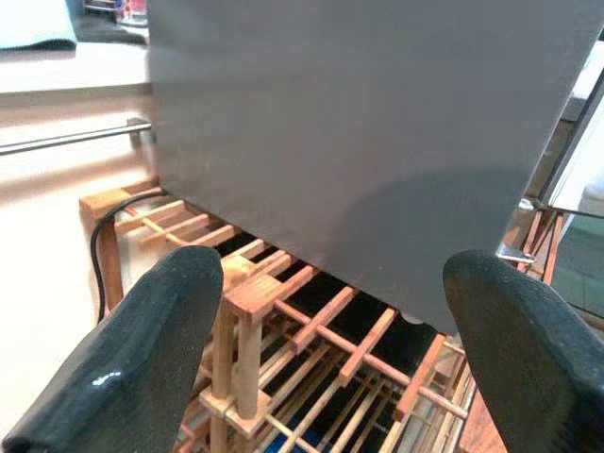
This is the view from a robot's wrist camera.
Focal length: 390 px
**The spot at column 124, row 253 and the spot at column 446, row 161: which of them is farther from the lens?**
The spot at column 124, row 253

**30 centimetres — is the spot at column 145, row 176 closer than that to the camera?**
No

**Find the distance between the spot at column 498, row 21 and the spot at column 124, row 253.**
About 48.7 centimetres

